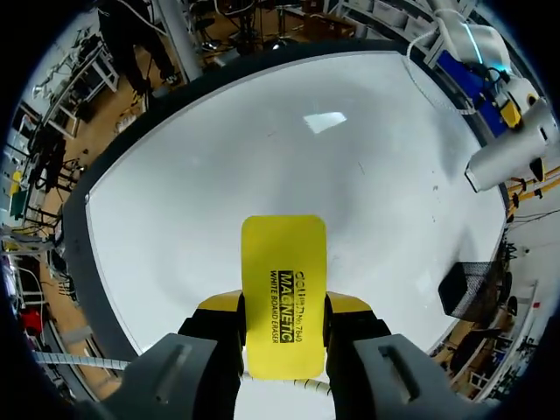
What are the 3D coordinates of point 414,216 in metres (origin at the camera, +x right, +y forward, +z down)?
(0.183, 0.214, 0.003)

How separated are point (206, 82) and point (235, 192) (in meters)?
0.232

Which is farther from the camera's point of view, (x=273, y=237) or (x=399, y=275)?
(x=399, y=275)

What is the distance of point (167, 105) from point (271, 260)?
0.337m

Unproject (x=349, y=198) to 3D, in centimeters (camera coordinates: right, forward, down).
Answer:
(8.0, 21.6, -1.9)

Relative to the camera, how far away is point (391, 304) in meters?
0.192

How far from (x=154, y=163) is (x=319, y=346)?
11.75 inches

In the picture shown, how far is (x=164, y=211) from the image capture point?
0.209m

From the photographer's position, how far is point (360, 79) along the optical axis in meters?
0.258

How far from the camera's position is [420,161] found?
0.755 feet

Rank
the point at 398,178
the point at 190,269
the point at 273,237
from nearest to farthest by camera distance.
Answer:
1. the point at 273,237
2. the point at 190,269
3. the point at 398,178

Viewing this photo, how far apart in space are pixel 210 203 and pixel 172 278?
11.0 cm

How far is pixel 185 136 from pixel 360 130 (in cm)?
25.8

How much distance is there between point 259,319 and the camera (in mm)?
91

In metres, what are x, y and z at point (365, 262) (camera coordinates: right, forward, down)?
(0.097, 0.202, 0.058)

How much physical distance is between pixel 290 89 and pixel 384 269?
296 mm

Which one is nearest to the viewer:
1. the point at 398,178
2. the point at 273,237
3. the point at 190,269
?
the point at 273,237

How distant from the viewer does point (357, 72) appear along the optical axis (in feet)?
0.861

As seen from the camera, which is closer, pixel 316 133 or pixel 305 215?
pixel 305 215

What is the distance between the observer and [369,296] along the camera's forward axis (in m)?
0.195

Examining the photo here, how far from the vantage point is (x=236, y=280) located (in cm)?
19.7

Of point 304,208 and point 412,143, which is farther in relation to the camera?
point 412,143

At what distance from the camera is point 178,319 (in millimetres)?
184
